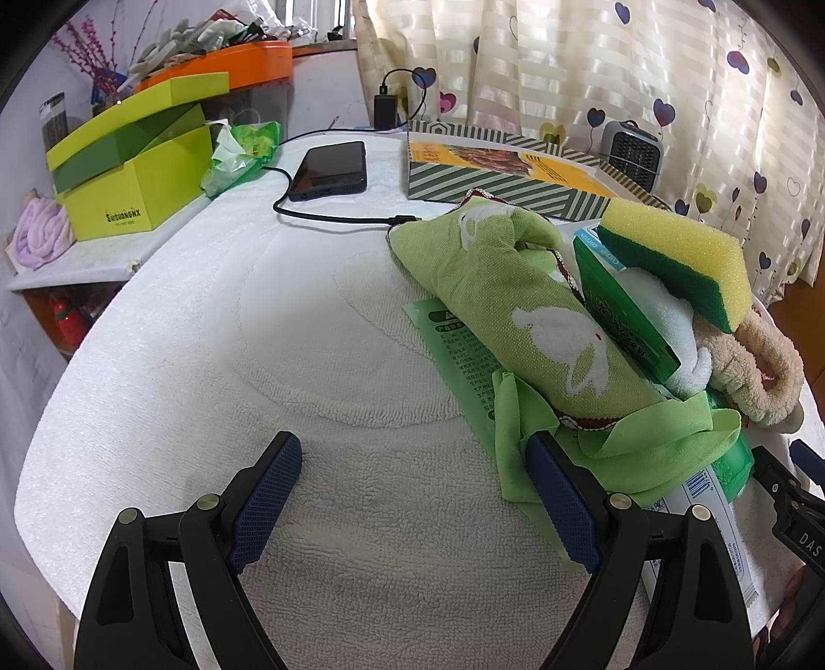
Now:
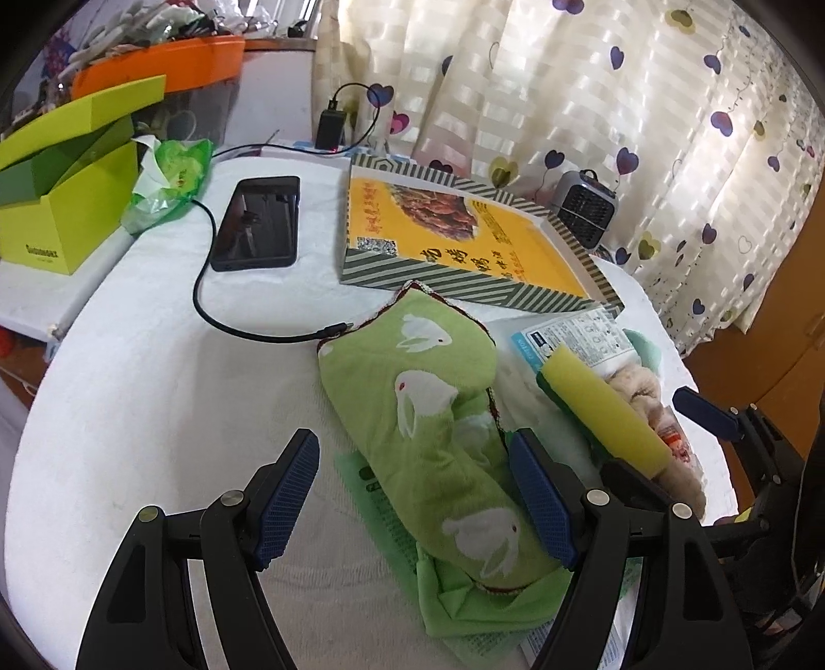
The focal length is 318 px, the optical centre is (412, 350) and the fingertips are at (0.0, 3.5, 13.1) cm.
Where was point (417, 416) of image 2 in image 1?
[477, 222]
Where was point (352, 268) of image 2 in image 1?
[417, 181]
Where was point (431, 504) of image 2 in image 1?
[497, 288]
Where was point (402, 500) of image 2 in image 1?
[468, 298]
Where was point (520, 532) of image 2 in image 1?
[605, 344]
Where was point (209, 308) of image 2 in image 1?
[288, 209]
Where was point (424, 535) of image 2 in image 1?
[493, 329]
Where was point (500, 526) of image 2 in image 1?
[582, 329]
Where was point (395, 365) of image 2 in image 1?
[459, 216]
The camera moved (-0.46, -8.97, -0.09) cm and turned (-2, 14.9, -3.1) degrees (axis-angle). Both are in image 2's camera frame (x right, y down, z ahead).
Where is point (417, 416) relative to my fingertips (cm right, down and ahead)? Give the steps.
Same point in image 1: (477, 222)
Lens distortion: small
Without the rotation = (477, 222) rotated by (2, -14.9, 3.1) degrees = (401, 213)
Parallax in y = 213 − 416 = -203 px
Pixels from centre = 213 − 350 = -137 px
Depth = (focal length × move down − pixels from centre × move ahead) / parallax = (318 × (-8.97) − (-137) × (-0.09)) / (-203) = (-2852.46 − 12.33) / (-203) = -2864.79 / (-203) = 14.1 cm
Right of the camera = (x − centre x) × depth / focal length = (417 − 412) × 14.1 / 318 = 0.2 cm
Down from the camera = (y − centre y) × depth / focal length = (416 − 350) × 14.1 / 318 = 2.9 cm
Offset = (right, down, depth) − fingertips = (0.2, 2.9, 14.1) − (0.0, 3.5, 13.1) = (0.2, -0.6, 1.0) cm
Between the fingers? maybe
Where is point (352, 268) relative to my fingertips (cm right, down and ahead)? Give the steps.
Same point in image 1: (417, 181)
Lens distortion: too large to triangulate
Estimated depth ≈ 23.2 cm
Right of the camera ≈ -4.5 cm
Down from the camera ≈ -6.2 cm
Offset = (right, down, depth) − fingertips = (-4.5, -6.2, 23.2) − (0.0, 3.5, 13.1) = (-4.5, -9.7, 10.1) cm
Between the fingers? no
